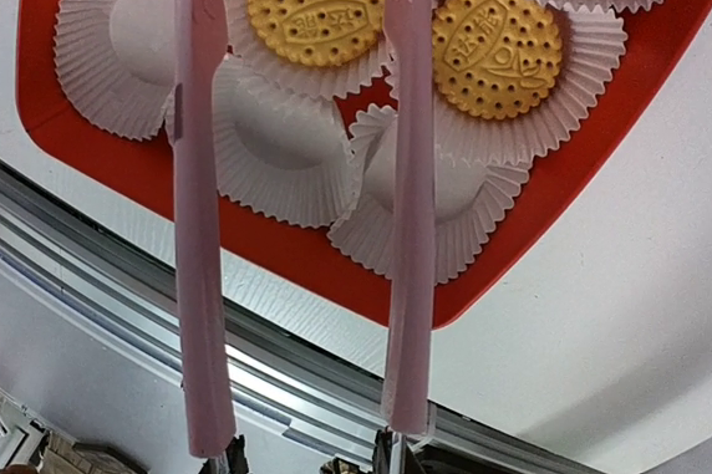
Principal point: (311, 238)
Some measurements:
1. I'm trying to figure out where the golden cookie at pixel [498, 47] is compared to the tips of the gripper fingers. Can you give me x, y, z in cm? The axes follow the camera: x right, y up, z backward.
[6.2, 11.4, -2.8]
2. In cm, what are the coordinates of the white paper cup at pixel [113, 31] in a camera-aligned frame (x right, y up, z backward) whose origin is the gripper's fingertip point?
[-8.6, 14.3, -6.6]
